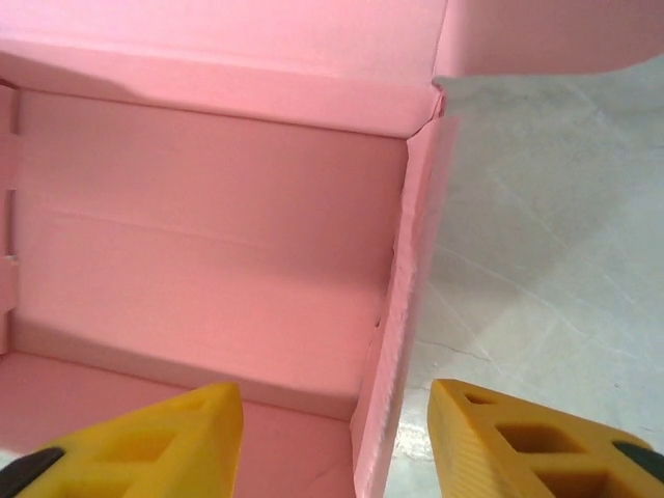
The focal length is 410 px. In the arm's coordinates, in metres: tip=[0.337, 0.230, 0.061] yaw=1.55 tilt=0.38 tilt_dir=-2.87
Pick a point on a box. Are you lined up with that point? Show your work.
Box: at (224, 170)
Where the gripper would land: (349, 337)
Error right in the image ≈ -0.042 m
Error up in the image ≈ 0.058 m
Image right, in the arm's axes = (cos(yaw), sin(yaw)) = (cos(1.55), sin(1.55)) = (0.021, 1.000)
Image up, in the arm's axes = (-sin(yaw), cos(yaw)) = (-1.000, 0.021)
Move = error right * image right + error up * image up = -0.042 * (0.021, 1.000) + 0.058 * (-1.000, 0.021) = (-0.059, -0.041) m
New position = tip + move = (0.337, 0.230) + (-0.059, -0.041) = (0.278, 0.189) m
Distance to move = sqrt((-0.059)^2 + (-0.041)^2) = 0.072 m
Lined up (within 0.02 m)? 0.072 >= 0.02, so no
